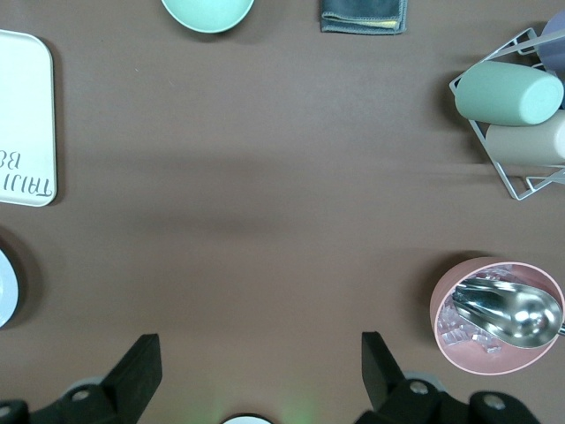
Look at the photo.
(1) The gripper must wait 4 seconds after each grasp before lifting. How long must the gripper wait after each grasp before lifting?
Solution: 4 seconds
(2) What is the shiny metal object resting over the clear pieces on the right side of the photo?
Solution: A metal scoop
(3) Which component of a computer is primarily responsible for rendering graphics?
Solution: The graphics processing unit (GPU)
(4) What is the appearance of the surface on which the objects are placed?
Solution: Plain, smooth, greyish-brown
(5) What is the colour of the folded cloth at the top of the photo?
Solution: Dark blue
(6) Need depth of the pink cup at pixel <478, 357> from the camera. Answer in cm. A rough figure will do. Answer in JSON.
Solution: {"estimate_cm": 57}
